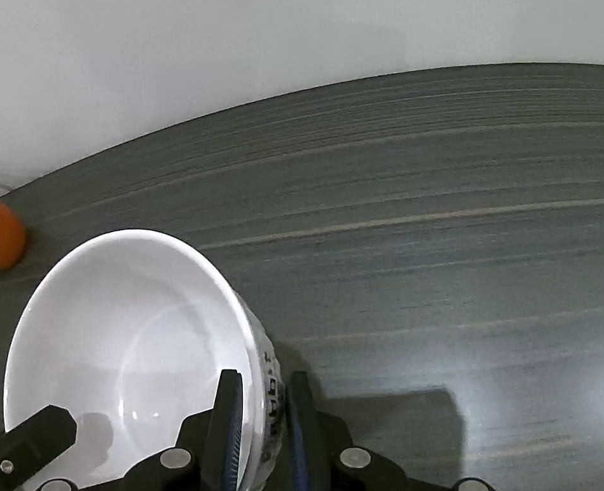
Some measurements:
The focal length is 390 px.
What is the depth value of the surface at (173, 226)?
About 322 millimetres.
Does the surface at (128, 213) or the surface at (527, 413) sit farther from the camera?
Looks like the surface at (128, 213).
I want to know how far the surface at (521, 408) is from the camera.
Somewhere near 191 millimetres.
The surface at (544, 13) is how far from the camera?
Roughly 247 millimetres.
